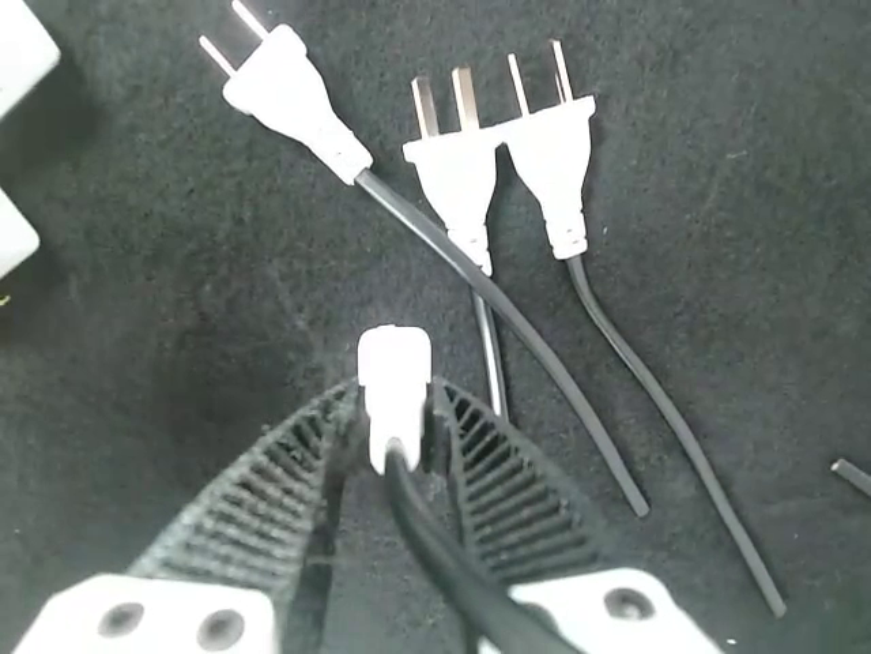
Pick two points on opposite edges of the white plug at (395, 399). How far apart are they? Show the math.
Actual size ≈ 1.3 cm
Opposite edges: (364, 399), (426, 399)
Apparent size = 426 - 364 = 62 px
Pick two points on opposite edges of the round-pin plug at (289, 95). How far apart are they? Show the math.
Actual size ≈ 2.0 cm
Opposite edges: (262, 123), (316, 69)
Apparent size = √((316 - 262)² + (123 - 69)²) = 76 px
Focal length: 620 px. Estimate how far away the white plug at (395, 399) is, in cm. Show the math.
Distance = focal length · actual size / apparent size = 620 · 1.3 / 62 = 13.0 cm
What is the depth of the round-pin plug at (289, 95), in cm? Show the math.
Distance = focal length · actual size / apparent size = 620 · 2.0 / 76 = 16.3 cm
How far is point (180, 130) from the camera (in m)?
0.17
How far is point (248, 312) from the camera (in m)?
0.18
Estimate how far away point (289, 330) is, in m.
0.18
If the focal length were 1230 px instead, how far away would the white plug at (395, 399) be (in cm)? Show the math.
Distance = focal length · actual size / apparent size = 1230 · 1.3 / 62 = 25.8 cm
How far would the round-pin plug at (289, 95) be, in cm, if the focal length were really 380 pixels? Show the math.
Distance = focal length · actual size / apparent size = 380 · 2.0 / 76 = 10.0 cm
